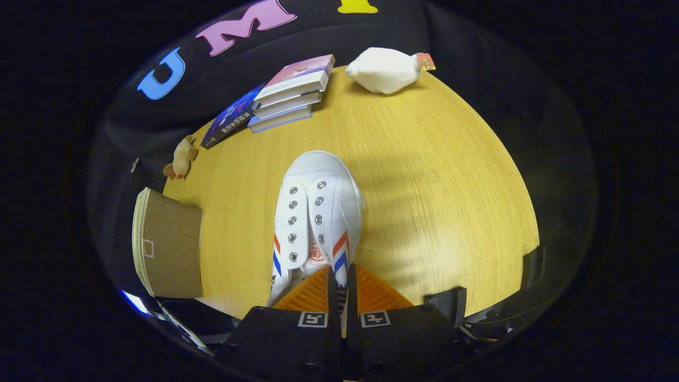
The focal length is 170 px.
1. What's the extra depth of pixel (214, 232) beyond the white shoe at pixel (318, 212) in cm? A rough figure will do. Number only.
16
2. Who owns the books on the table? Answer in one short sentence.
I can't tell from the photo who owns the books.
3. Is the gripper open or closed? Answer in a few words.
It looks closed.
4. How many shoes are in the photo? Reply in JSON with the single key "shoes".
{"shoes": 1}
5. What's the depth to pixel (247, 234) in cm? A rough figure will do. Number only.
28
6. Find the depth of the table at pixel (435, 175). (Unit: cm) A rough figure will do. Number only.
23
